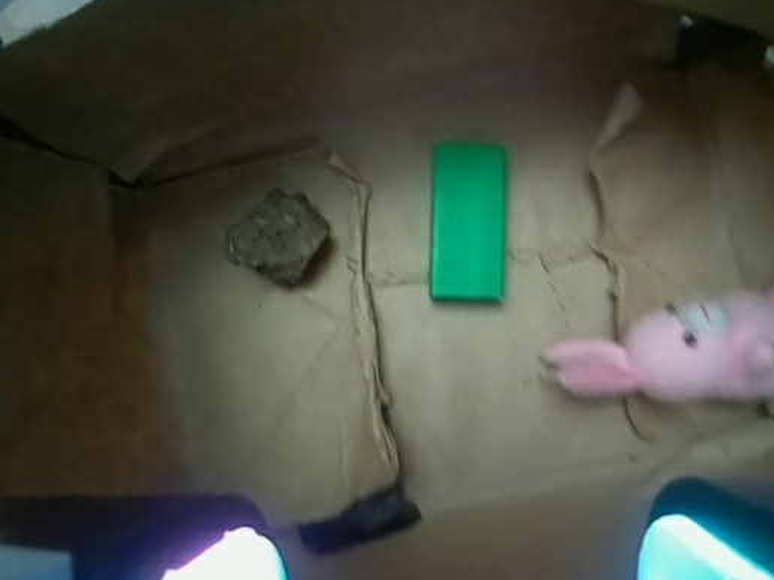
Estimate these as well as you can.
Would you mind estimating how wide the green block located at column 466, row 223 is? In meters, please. 0.030 meters
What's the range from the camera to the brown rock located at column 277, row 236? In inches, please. 7.7 inches
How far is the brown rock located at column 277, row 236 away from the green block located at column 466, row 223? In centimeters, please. 7.5 centimeters
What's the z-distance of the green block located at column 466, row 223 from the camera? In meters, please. 0.199 meters
